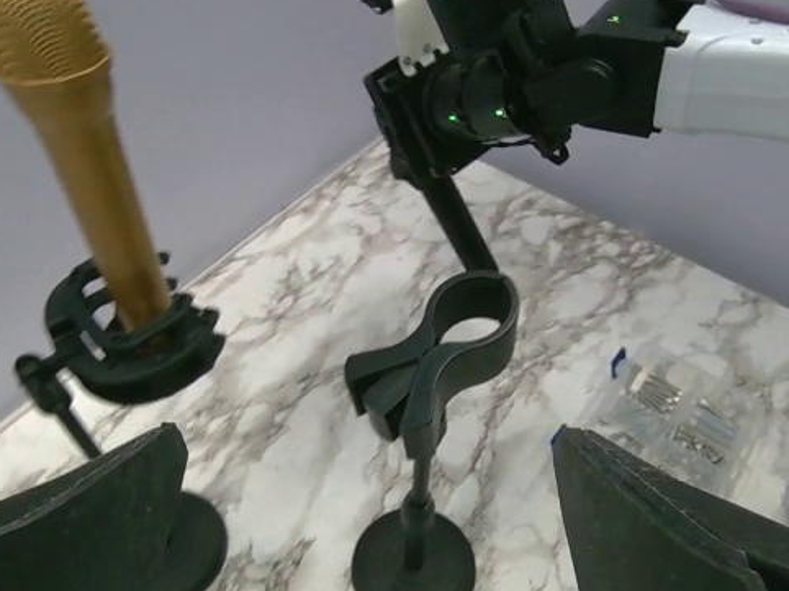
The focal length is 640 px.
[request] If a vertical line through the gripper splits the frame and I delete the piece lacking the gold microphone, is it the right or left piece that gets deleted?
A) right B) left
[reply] A
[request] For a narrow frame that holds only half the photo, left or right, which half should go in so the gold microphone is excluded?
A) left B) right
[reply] B
